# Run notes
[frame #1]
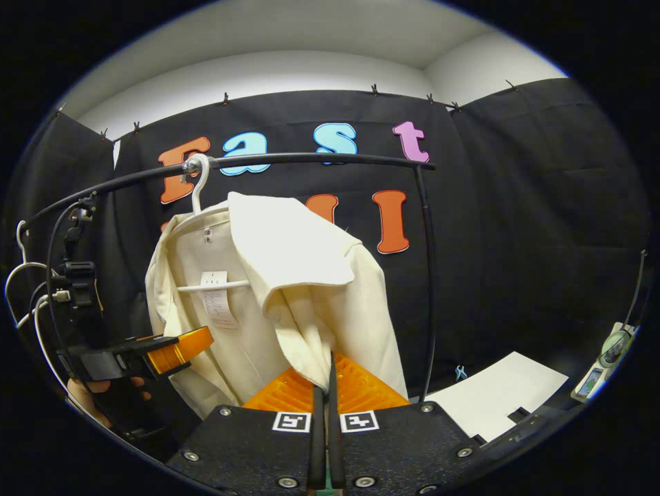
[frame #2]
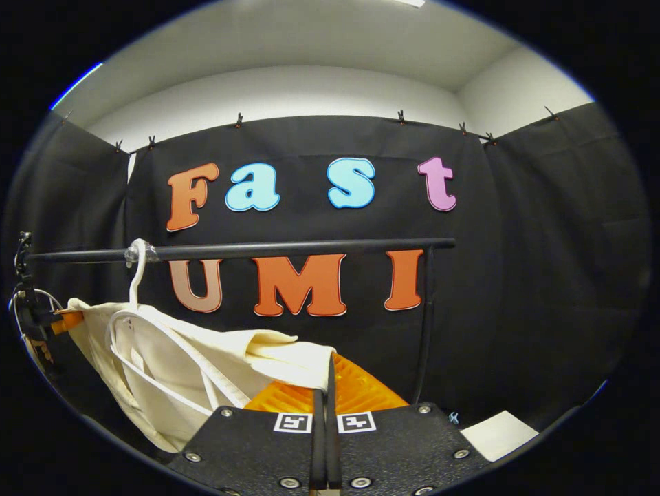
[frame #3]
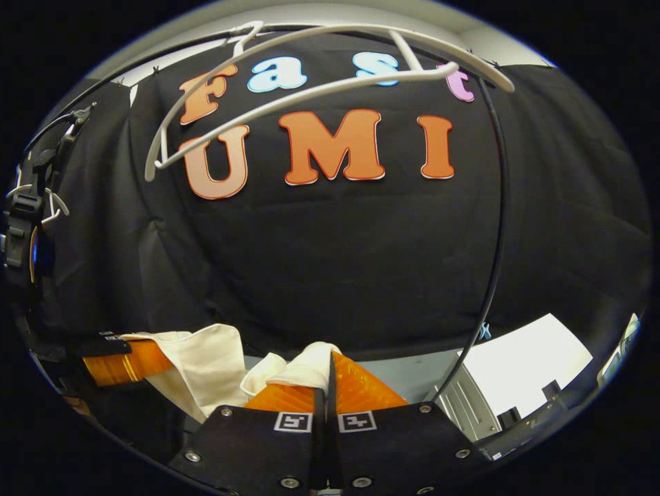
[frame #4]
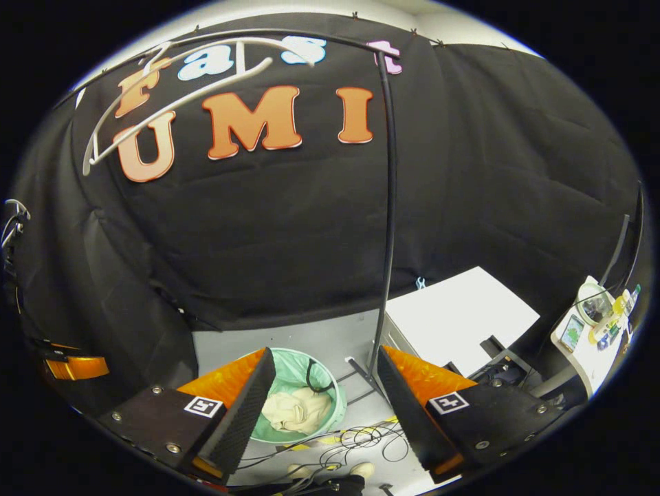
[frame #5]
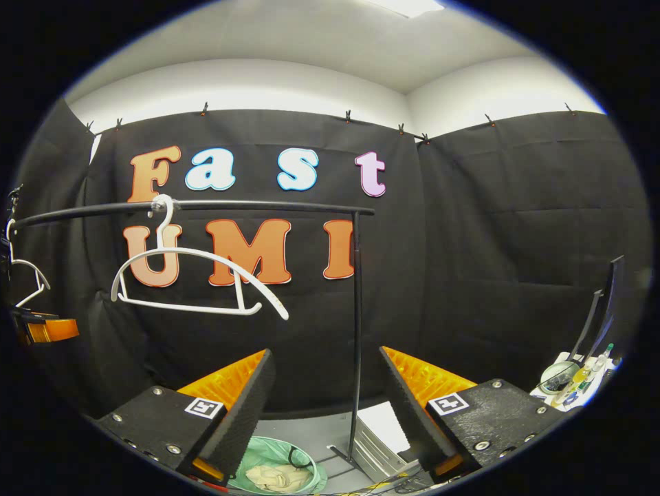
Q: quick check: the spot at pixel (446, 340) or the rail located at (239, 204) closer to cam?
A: The rail located at (239, 204).
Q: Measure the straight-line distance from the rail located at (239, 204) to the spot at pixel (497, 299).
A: 124.3 centimetres.
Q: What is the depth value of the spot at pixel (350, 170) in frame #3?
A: 78.4 centimetres.
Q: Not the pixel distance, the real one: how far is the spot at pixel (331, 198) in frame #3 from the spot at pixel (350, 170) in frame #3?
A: 14.0 centimetres.
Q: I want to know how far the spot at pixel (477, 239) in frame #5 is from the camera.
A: 105.6 centimetres.
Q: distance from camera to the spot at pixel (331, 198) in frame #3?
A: 82.5 centimetres.
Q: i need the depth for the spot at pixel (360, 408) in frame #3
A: 7.1 centimetres.
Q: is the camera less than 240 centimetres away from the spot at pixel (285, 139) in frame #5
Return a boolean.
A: True
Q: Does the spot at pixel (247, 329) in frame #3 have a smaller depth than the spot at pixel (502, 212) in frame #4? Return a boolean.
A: False
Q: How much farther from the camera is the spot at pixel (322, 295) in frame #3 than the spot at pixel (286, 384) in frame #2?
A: 90.6 centimetres.
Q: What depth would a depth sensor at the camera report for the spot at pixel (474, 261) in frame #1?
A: 107.6 centimetres.
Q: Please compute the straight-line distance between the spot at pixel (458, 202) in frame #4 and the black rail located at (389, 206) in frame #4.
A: 100.5 centimetres.
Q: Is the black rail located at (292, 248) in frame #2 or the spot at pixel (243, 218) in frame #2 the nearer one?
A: The black rail located at (292, 248) in frame #2.
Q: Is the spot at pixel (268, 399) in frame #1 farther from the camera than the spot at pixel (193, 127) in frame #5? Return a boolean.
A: False
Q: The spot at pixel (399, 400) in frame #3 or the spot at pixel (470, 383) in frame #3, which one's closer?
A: The spot at pixel (399, 400) in frame #3.
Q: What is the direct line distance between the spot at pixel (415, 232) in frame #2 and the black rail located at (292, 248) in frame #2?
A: 75.1 centimetres.
